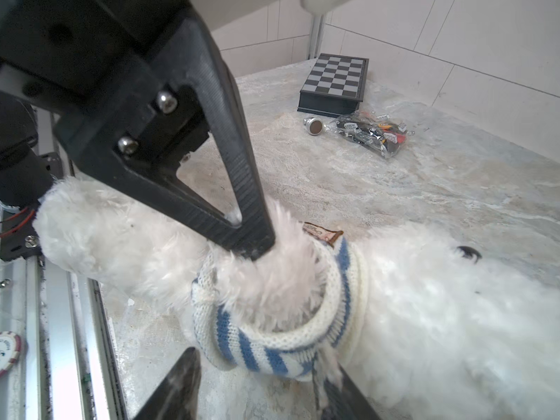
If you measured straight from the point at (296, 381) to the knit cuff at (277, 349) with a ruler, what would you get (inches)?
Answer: 5.2 in
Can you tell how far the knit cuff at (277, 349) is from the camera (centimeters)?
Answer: 9.8 cm
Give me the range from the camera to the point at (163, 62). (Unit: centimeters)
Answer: 7.7 cm
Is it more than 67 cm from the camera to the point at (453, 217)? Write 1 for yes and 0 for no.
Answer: 0
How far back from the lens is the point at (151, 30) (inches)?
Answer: 2.9 in
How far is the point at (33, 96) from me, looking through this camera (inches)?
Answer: 2.8 in
